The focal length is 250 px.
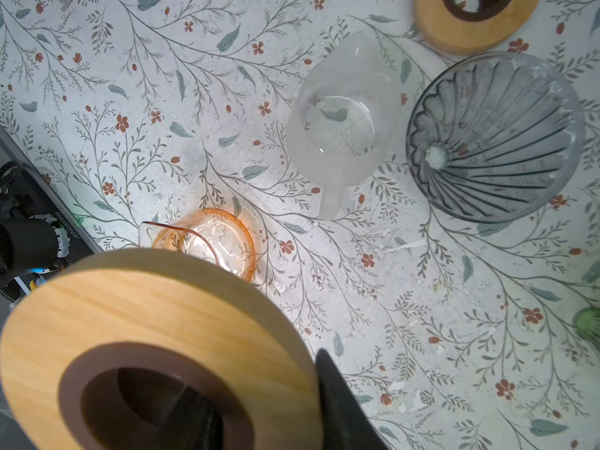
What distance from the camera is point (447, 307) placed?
28.5 centimetres

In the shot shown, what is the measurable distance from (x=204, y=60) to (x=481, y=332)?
1.331ft

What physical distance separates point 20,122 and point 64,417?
413mm

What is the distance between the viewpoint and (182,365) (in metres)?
0.062

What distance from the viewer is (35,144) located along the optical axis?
289 mm

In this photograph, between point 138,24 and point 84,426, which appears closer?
point 84,426

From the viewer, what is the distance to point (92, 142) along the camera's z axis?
0.286 meters

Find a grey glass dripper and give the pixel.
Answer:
[494,136]

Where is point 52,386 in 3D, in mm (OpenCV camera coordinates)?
(-72, 44, 66)

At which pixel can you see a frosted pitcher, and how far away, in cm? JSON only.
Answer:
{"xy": [344, 116], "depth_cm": 27.4}

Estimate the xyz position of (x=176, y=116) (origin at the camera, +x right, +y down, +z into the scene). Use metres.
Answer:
(-0.148, -0.120, 0.281)

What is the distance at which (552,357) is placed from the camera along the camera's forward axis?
284 millimetres

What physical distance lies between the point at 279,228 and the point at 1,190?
376mm

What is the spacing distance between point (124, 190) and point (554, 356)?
0.493 metres

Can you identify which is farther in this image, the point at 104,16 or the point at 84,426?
the point at 104,16

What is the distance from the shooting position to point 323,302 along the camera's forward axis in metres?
0.289

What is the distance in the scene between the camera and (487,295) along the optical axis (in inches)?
11.12

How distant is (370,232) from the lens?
0.926ft

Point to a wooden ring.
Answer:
[155, 331]
